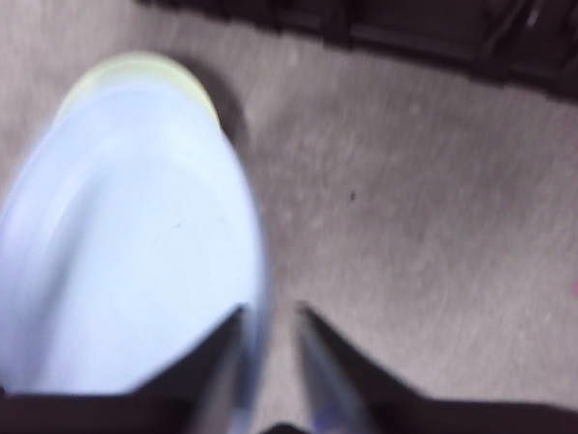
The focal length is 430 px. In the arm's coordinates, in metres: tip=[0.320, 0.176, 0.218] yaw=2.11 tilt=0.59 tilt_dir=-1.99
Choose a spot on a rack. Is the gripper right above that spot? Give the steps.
Rack: at (424, 35)
Spot straight below the gripper: (277, 313)
Offset right in the picture ≈ 0.039 m
Offset up in the picture ≈ 0.183 m
Picture right, in the arm's axes = (cos(yaw), sin(yaw)) = (cos(2.11), sin(2.11)) = (-0.513, 0.858)
Picture up, in the arm's axes = (-sin(yaw), cos(yaw)) = (-0.858, -0.513)
Move = offset right · picture right + offset up · picture up = 0.039 · (-0.513, 0.858) + 0.183 · (-0.858, -0.513) = (-0.177, -0.060) m
Target = tip + move = (0.320, 0.176) + (-0.177, -0.060) = (0.143, 0.116) m
Distance to move = √((-0.177)² + (-0.060)²) = 0.187 m
Lined up (within 0.02 m)? 0.187 ≥ 0.02, so no
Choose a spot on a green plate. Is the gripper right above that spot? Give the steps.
Green plate: at (141, 70)
Spot straight below the gripper: (277, 313)
Offset right in the picture ≈ -0.194 m
Offset up in the picture ≈ 0.188 m
Picture right, in the arm's axes = (cos(yaw), sin(yaw)) = (cos(2.11), sin(2.11)) = (-0.513, 0.858)
Picture up, in the arm's axes = (-sin(yaw), cos(yaw)) = (-0.858, -0.513)
Move = offset right · picture right + offset up · picture up = -0.194 · (-0.513, 0.858) + 0.188 · (-0.858, -0.513) = (-0.062, -0.263) m
Target = tip + move = (0.320, 0.176) + (-0.062, -0.263) = (0.258, -0.087) m
Distance to move = √((-0.062)² + (-0.263)²) = 0.270 m
Lined up (within 0.02 m)? 0.270 ≥ 0.02, so no
